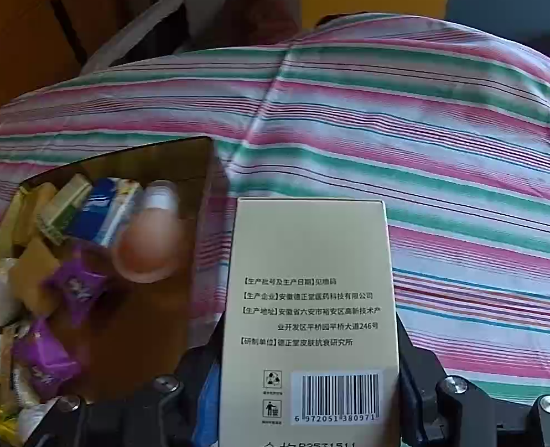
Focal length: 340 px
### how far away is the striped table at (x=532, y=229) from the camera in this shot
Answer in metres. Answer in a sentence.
Relative to the camera, the striped table at (x=532, y=229) sits at a depth of 0.247 m.

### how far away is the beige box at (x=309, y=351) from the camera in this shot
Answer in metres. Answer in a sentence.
Relative to the camera, the beige box at (x=309, y=351) sits at a depth of 0.088 m.

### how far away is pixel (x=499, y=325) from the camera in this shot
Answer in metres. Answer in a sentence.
Relative to the camera, pixel (x=499, y=325) sits at a depth of 0.210 m.

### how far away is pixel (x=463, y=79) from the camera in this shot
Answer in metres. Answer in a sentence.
Relative to the camera, pixel (x=463, y=79) sits at a depth of 0.330 m.

